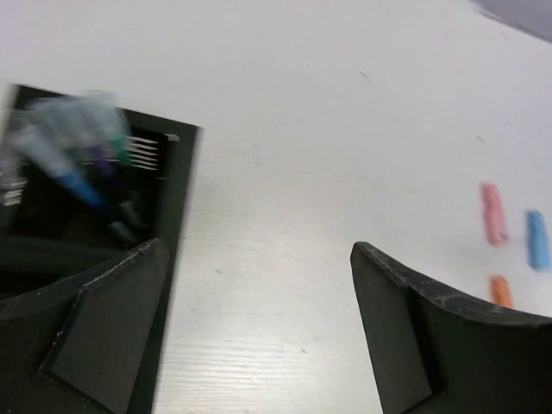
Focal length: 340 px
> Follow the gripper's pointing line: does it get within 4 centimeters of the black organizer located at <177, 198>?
No
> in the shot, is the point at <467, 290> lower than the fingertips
Yes
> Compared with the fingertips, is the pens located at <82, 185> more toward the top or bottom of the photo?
Top
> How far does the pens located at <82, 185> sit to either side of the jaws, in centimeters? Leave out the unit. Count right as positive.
-11.2
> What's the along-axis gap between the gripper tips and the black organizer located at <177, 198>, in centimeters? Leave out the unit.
5.4
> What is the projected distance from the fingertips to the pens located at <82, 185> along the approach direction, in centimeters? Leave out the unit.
6.3
